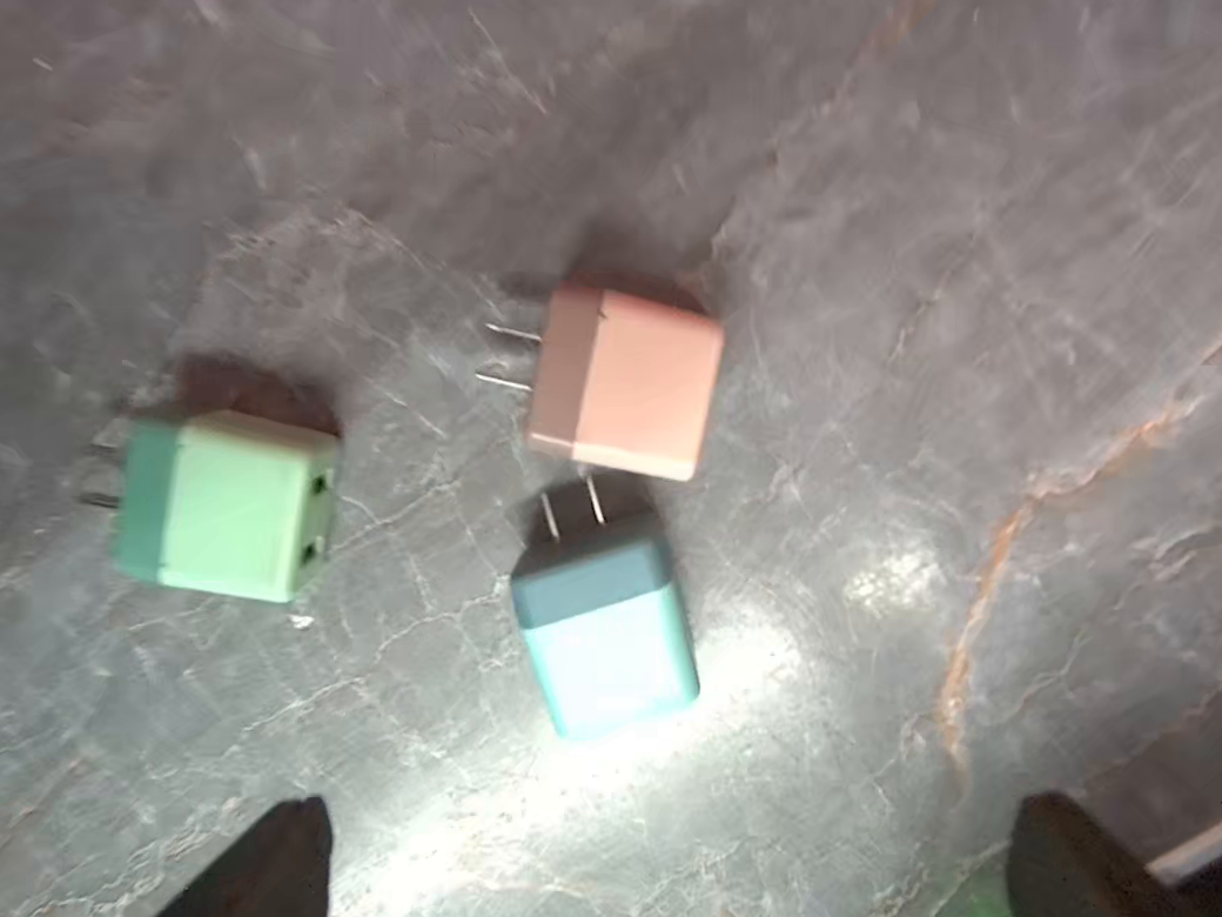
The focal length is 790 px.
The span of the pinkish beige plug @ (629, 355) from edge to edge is 44 mm.
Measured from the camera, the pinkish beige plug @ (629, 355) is 200 mm away.
